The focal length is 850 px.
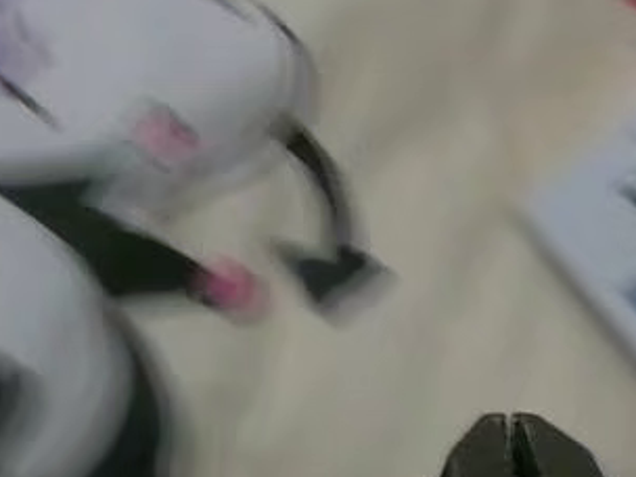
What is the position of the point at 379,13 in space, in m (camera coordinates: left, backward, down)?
(-0.015, -0.211, -0.053)

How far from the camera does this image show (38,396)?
7.10 inches

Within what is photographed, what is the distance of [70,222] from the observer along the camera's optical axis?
0.190 meters

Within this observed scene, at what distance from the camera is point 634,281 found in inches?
7.39

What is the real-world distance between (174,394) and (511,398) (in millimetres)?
72

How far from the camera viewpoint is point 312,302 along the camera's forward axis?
0.188m

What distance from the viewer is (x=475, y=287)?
0.628 ft

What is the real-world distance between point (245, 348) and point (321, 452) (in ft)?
0.090

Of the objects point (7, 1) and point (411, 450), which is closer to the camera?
point (411, 450)

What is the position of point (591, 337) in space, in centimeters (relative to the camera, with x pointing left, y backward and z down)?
(-6.2, -18.5, 2.2)

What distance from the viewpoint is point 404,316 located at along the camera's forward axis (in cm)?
18.8

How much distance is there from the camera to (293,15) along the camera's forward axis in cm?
20.9

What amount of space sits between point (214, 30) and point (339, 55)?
0.096 feet

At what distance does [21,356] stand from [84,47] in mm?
73

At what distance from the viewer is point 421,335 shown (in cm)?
18.6

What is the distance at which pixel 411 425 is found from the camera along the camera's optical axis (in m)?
0.180

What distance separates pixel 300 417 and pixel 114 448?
0.125 ft

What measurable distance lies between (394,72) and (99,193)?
0.073m

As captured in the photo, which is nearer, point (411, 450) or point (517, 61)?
point (411, 450)

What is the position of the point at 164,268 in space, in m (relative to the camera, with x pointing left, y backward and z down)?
(0.032, -0.188, 0.007)
